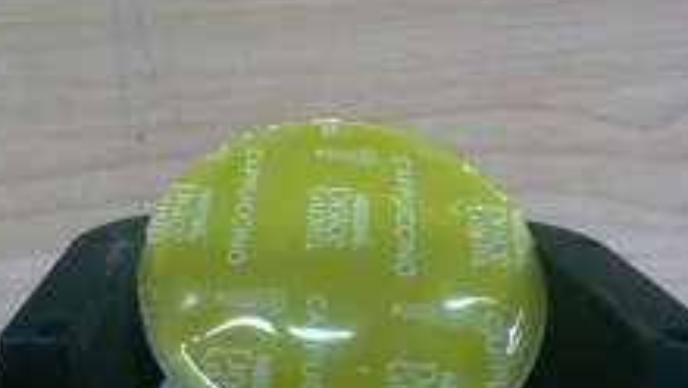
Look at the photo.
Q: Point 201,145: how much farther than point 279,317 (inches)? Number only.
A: 2.8
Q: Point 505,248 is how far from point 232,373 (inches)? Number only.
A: 1.6
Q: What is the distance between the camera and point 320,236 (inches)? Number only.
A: 3.6
